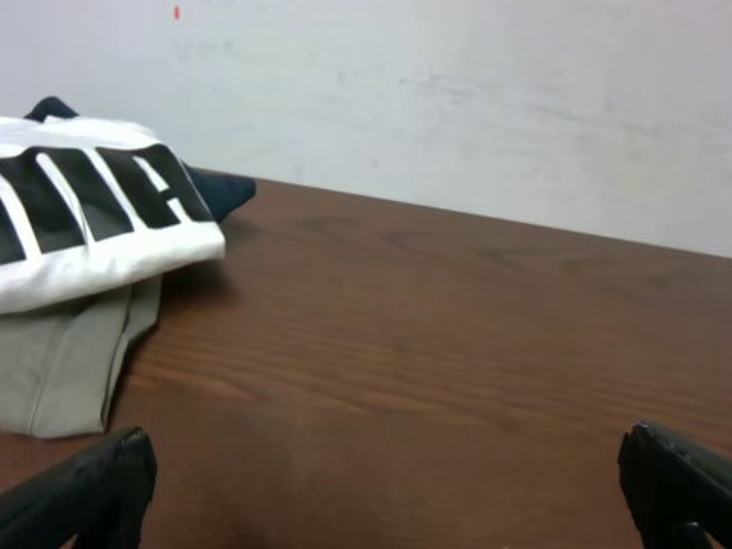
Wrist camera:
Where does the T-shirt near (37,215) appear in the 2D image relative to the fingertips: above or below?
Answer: above
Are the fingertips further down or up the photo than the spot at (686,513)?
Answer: up
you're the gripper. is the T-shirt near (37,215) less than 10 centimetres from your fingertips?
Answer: no
